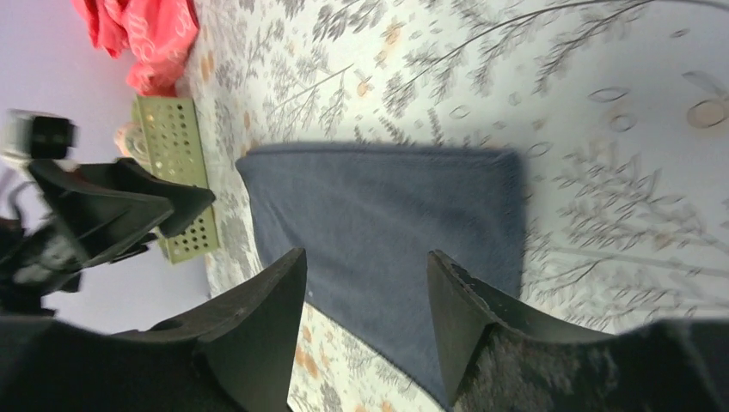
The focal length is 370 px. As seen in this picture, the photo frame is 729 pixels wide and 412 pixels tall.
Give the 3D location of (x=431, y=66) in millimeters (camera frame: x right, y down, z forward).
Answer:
(33, -75, 192)

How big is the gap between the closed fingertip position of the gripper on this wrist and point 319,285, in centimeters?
21.5

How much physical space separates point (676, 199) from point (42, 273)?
0.48m

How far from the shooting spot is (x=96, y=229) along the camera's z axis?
313 mm

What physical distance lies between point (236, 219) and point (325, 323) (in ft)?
0.84

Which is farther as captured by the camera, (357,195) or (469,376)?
(357,195)

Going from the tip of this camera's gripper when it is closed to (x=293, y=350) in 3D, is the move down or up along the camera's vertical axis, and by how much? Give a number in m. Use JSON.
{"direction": "down", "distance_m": 0.028}

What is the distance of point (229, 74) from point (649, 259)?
45.7cm

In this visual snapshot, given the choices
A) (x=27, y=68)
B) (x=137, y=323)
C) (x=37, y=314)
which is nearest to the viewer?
(x=37, y=314)

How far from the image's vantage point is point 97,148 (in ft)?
2.36

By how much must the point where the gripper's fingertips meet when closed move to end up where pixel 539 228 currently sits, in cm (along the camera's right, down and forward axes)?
(7.6, -0.9, 1.2)

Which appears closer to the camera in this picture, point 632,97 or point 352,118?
point 632,97

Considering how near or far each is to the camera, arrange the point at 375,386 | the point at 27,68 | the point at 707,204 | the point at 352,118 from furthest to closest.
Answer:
1. the point at 27,68
2. the point at 375,386
3. the point at 352,118
4. the point at 707,204

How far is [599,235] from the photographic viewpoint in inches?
5.57

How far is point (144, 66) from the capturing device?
624 millimetres

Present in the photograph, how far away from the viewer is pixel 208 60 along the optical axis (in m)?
0.52

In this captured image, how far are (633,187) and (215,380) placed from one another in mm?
141

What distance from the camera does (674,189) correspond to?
120 millimetres

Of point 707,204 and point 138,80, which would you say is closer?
point 707,204

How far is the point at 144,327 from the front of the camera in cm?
81.2

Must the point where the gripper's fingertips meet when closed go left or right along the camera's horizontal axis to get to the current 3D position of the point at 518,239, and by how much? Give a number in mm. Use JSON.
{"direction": "right", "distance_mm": 70}

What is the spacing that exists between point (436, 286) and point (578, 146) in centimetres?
7.9

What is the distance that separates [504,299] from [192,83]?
64.7 centimetres

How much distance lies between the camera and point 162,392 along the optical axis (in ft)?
0.17

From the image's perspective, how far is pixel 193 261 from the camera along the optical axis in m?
0.85

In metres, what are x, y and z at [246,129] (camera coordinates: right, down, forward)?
(-0.145, -0.097, 0.443)

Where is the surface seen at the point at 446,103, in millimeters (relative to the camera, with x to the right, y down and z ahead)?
(40, -55, 189)
